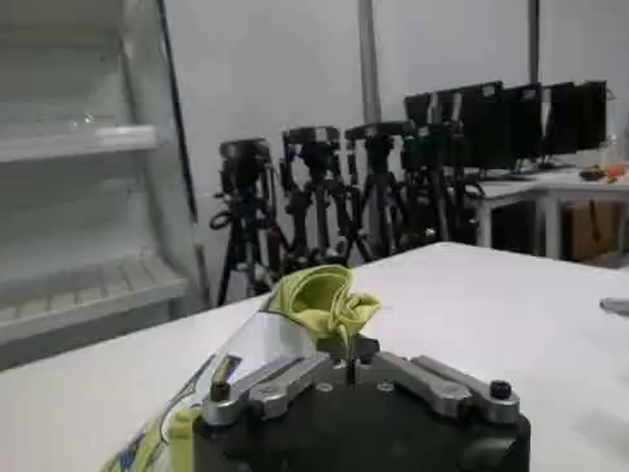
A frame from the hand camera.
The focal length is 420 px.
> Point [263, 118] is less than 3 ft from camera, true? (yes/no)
no
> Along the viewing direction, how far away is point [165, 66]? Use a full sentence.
Relative to the camera, point [165, 66] sits at a depth of 2.9 ft.
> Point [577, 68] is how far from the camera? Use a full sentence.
Point [577, 68] lies at roughly 9.1 ft from the camera.
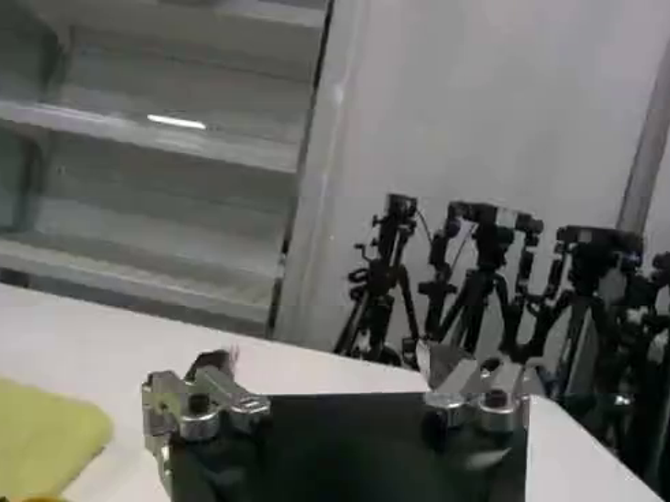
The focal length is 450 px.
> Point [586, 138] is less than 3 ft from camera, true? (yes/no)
no
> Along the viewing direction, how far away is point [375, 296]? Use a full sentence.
Relative to the camera, point [375, 296] sits at a depth of 3.6 ft.
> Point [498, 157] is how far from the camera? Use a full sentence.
Point [498, 157] lies at roughly 5.2 ft from the camera.
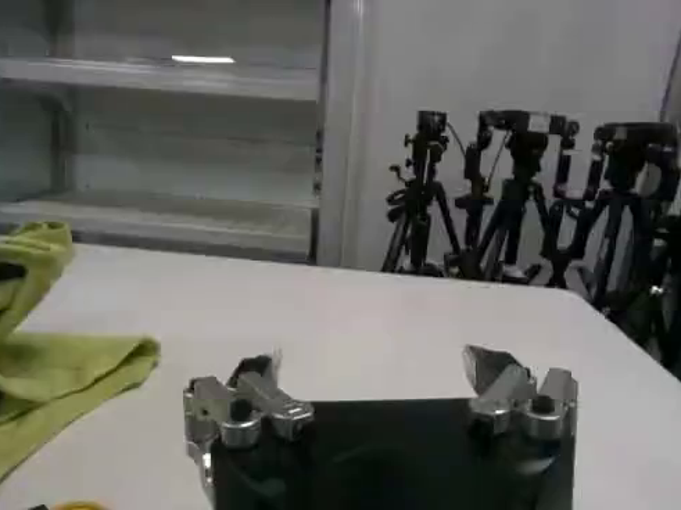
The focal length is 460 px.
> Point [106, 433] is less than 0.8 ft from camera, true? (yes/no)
no
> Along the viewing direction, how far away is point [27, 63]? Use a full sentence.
Relative to the camera, point [27, 63] sits at a depth of 3.8 ft.
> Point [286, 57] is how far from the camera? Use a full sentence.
Point [286, 57] lies at roughly 4.7 ft from the camera.
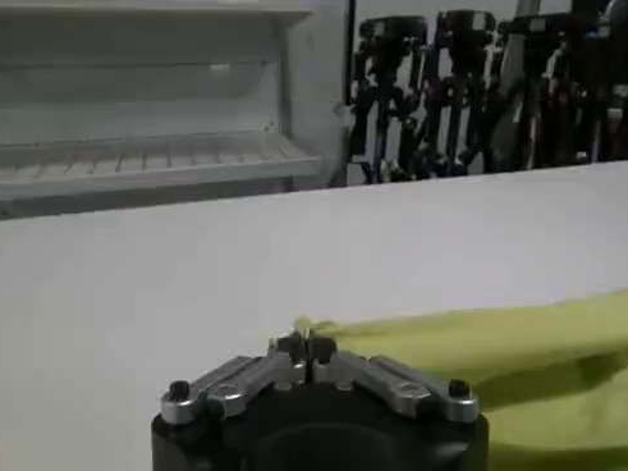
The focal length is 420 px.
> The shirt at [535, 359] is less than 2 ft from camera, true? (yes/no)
yes
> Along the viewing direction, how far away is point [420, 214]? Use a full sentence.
Relative to the camera, point [420, 214] sits at a depth of 1.7 ft.
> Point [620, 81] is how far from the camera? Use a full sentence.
Point [620, 81] lies at roughly 4.7 ft from the camera.
